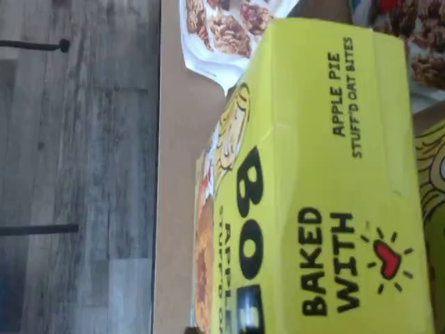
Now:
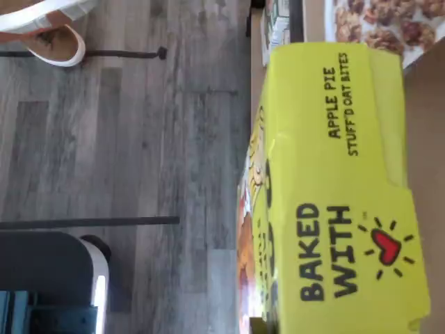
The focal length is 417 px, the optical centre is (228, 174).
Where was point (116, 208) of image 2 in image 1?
[5, 216]
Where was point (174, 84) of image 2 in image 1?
[77, 79]
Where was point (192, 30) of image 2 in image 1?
[99, 22]
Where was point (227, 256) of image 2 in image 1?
[131, 266]
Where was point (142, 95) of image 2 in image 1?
[39, 90]
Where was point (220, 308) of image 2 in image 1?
[122, 323]
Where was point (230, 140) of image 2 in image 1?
[138, 142]
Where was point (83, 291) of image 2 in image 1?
out of view
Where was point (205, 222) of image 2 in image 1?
[108, 230]
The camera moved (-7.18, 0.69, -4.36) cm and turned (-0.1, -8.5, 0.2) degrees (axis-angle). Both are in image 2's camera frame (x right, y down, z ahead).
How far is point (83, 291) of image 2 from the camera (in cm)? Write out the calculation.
Same point in image 1: out of view, so can't triangulate
Estimated depth ≈ 65.1 cm
